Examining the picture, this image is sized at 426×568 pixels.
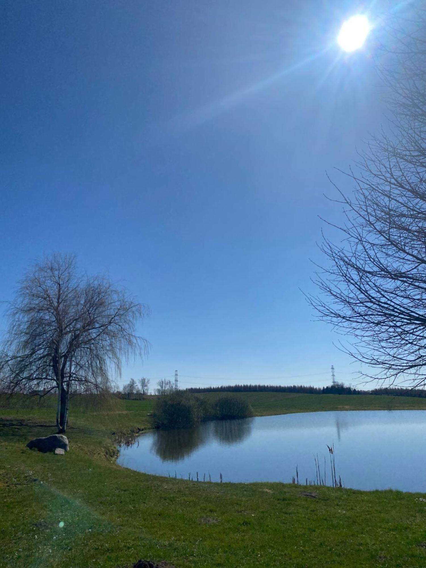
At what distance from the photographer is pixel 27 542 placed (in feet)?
21.5

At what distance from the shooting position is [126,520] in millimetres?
7918

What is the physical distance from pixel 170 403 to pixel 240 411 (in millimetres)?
15925

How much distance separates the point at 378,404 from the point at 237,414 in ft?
91.0

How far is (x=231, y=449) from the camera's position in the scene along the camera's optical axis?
84.6ft

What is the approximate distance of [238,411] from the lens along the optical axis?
52406 millimetres

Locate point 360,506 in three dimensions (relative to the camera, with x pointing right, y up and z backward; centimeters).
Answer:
(381, -576, -972)

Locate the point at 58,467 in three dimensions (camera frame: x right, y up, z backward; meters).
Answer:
(-5.47, -6.51, -13.33)

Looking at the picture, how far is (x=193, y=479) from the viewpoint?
54.0 feet

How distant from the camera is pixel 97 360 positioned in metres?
21.2

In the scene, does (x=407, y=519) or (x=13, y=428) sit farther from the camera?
(x=13, y=428)

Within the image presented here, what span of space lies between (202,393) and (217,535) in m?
67.9

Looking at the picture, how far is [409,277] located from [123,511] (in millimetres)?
8064

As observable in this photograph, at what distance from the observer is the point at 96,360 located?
21141 mm

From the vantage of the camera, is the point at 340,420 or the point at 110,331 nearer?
the point at 110,331

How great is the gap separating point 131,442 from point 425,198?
28989 mm

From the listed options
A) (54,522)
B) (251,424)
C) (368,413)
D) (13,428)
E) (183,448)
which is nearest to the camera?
(54,522)

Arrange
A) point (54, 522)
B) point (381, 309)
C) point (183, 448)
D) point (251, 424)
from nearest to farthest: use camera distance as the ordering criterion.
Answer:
point (381, 309), point (54, 522), point (183, 448), point (251, 424)

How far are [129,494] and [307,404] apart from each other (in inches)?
2566

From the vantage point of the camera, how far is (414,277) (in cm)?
437

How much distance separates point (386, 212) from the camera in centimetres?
473

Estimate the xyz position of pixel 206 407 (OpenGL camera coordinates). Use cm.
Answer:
(-89, -1573, -4778)

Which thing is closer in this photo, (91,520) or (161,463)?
(91,520)
